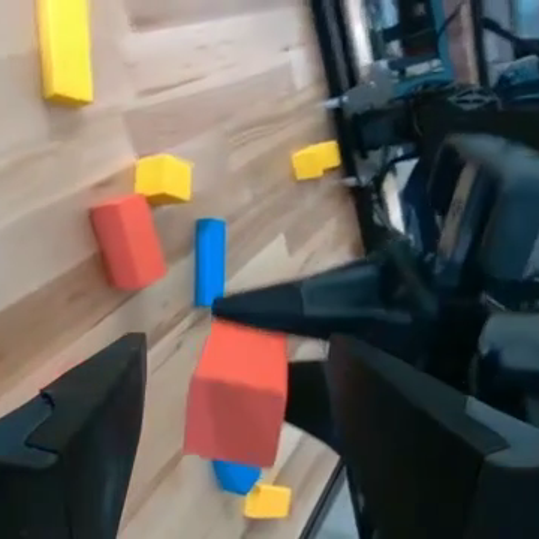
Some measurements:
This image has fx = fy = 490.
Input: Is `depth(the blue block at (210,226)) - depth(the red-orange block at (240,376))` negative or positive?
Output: positive
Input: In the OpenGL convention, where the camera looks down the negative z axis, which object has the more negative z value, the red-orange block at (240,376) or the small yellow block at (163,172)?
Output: the small yellow block
